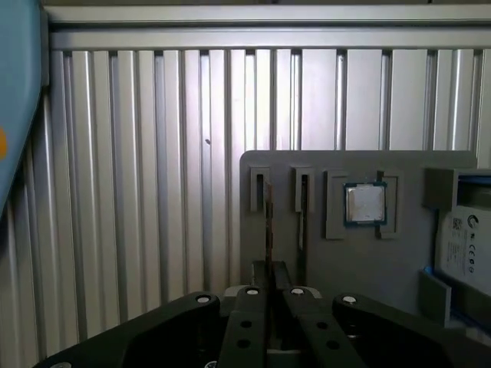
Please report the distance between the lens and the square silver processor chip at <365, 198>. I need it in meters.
About 0.251 meters.
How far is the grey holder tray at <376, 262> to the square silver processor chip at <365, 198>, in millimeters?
Straight line: 62 millimeters.
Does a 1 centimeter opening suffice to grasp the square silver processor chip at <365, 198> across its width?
nope
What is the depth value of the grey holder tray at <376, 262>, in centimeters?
Roughly 26.8 centimeters.
